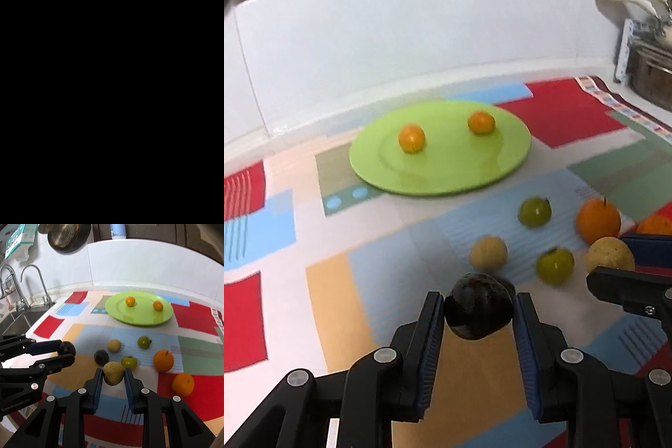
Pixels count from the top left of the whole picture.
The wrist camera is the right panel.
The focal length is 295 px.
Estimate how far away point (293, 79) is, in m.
0.306
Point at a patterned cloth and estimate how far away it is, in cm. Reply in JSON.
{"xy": [256, 236], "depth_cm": 25.3}
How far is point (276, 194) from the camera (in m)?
0.300
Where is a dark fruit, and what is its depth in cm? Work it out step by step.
Position in the image: (478, 307)
Opposite edges: (477, 340), (481, 273)
Size in pixels = √((481 − 477)² + (340 − 273)²) = 67 px
Actual size ≈ 2.8 cm
Distance from the camera = focal length × actual size / size in pixels = 295 × 2.8 / 67 = 12.3 cm
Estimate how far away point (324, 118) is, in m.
0.356
